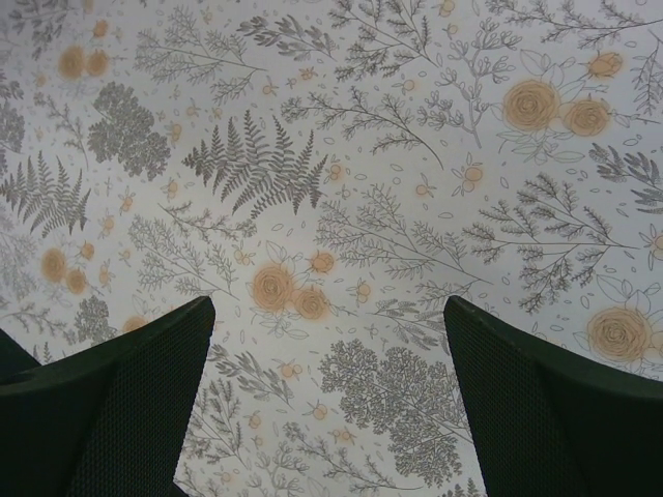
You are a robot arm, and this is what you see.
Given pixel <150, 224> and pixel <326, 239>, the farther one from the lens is pixel <150, 224>.
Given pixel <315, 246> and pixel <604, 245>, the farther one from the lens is pixel <315, 246>.
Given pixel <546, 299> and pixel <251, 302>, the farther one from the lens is pixel <251, 302>.
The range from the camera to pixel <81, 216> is 0.46 m.
